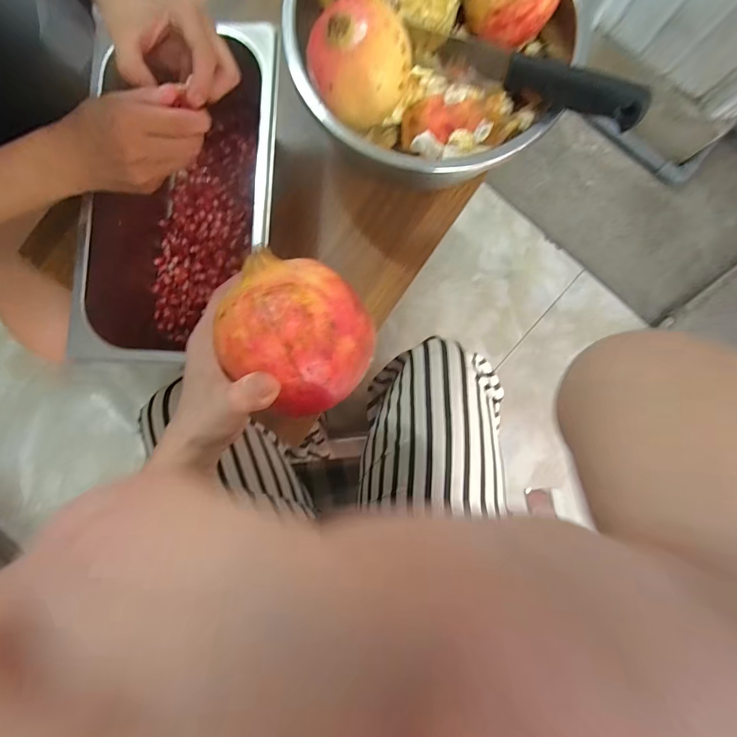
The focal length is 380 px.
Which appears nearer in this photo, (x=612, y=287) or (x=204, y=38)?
(x=204, y=38)

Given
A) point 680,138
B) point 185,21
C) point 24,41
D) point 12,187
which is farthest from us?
point 680,138

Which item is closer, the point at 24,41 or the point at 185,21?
the point at 185,21

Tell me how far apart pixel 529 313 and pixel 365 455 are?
0.604 m

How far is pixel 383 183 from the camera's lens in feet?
1.443

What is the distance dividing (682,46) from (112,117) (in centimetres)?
102.3

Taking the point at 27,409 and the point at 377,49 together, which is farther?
the point at 27,409

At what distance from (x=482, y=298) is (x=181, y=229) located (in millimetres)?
678

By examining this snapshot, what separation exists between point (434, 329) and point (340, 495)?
46.6cm

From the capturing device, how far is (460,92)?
35.9 centimetres

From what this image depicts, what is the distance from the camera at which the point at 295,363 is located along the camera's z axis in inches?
8.09

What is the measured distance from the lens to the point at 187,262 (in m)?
0.419

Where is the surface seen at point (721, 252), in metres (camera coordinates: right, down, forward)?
(0.845, -0.278, 0.902)

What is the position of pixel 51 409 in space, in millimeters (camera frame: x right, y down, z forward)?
(-784, 102, 930)

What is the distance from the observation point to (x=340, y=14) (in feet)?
0.966

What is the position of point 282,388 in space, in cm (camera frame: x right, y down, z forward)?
(-4.8, 1.1, 21.1)

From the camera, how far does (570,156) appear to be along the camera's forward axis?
36.04 inches

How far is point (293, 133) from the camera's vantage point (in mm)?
437

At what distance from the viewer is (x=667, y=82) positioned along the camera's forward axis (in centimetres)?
79.0

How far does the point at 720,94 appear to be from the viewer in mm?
749

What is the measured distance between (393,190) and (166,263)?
0.890 ft

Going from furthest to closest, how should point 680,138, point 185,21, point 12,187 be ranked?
point 680,138, point 12,187, point 185,21

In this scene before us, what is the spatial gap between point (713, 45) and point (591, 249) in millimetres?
392
